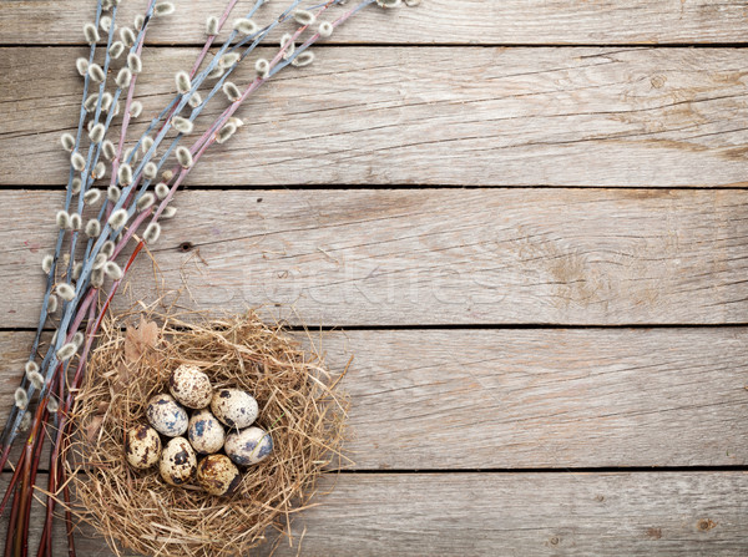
Question: Tell me how wide the speckled quail egg at pixel <248, 446> is. (in mm)
Answer: 24 millimeters or so.

Question: Estimate the physical length of the dried brown leaf from the picture. (in mm)
Answer: Approximately 34 millimeters.

Question: To grasp the cluster of eggs, what opening width is needed, in mm?
Answer: Just about 99 millimeters.

Question: What does the dried brown leaf measure across, in mm?
Answer: It's about 23 millimeters across.

